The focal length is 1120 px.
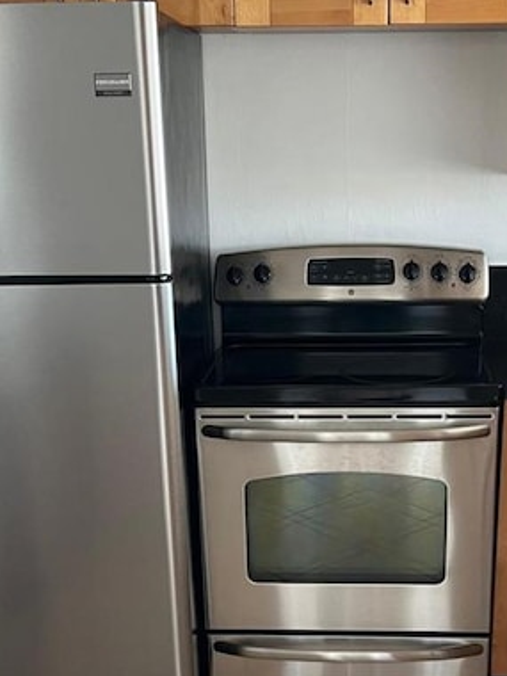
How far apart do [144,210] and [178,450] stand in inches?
21.3

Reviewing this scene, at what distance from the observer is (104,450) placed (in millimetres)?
2538

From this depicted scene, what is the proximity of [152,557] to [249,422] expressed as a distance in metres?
0.39

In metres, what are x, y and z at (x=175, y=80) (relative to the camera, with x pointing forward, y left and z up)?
(2.60, 0.17, 0.56)

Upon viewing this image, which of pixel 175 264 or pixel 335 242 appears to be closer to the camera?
pixel 175 264

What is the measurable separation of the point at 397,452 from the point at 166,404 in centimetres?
54

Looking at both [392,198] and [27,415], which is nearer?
[27,415]

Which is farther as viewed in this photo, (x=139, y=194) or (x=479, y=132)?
(x=479, y=132)

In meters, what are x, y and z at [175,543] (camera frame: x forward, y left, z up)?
(2.59, 0.18, -0.48)

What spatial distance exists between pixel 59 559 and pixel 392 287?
43.0 inches

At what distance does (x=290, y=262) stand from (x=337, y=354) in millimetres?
269

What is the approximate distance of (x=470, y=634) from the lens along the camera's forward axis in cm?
267

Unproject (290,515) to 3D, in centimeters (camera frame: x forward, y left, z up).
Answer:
(267, -9, -42)

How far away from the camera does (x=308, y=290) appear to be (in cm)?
297

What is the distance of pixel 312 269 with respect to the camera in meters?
2.97

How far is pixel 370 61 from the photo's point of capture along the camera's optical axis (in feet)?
9.90

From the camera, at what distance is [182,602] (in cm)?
263

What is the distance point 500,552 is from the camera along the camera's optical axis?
2676mm

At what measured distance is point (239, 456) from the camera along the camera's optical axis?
263 centimetres

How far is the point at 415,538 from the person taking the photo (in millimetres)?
2643

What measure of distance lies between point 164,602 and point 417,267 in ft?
3.53
